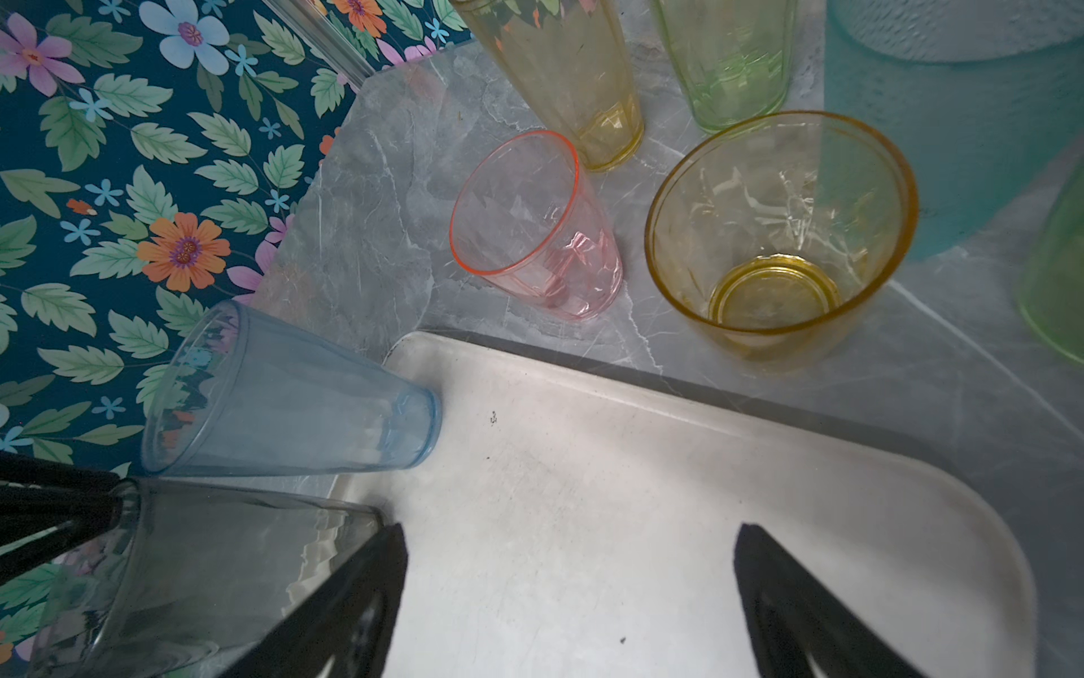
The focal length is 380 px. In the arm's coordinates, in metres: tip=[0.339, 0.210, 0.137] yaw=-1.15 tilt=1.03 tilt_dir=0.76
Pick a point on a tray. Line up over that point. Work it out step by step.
Tray: at (577, 502)
Where the gripper would land: (680, 539)
Error right in the picture ≈ -0.056 m
Error up in the picture ≈ 0.017 m
Picture right, in the arm's axes = (cos(yaw), sin(yaw)) = (cos(-1.15), sin(-1.15)) = (0.408, -0.913)
Picture up, in the arm's axes = (-sin(yaw), cos(yaw)) = (0.913, 0.408)
Move = error right · picture right + error up · picture up = -0.056 · (0.408, -0.913) + 0.017 · (0.913, 0.408) = (-0.007, 0.058) m
Target = tip + move = (0.339, 0.210) + (-0.007, 0.058) = (0.332, 0.268) m
Length of the move = √((-0.007)² + 0.058²) = 0.058 m
Already lined up (within 0.02 m)? 0.058 ≥ 0.02, so no
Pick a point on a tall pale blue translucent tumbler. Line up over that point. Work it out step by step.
Tall pale blue translucent tumbler: at (269, 401)
Where the gripper would land: (680, 539)
Error right in the picture ≈ -0.165 m
Error up in the picture ≈ 0.057 m
Picture right, in the arm's axes = (cos(yaw), sin(yaw)) = (cos(-1.15), sin(-1.15)) = (0.408, -0.913)
Picture up, in the arm's axes = (-sin(yaw), cos(yaw)) = (0.913, 0.408)
Move = error right · picture right + error up · picture up = -0.165 · (0.408, -0.913) + 0.057 · (0.913, 0.408) = (-0.015, 0.174) m
Target = tip + move = (0.339, 0.210) + (-0.015, 0.174) = (0.324, 0.384) m
Length of the move = √((-0.015)² + 0.174²) = 0.175 m
Already lined up (within 0.02 m)? 0.175 ≥ 0.02, so no
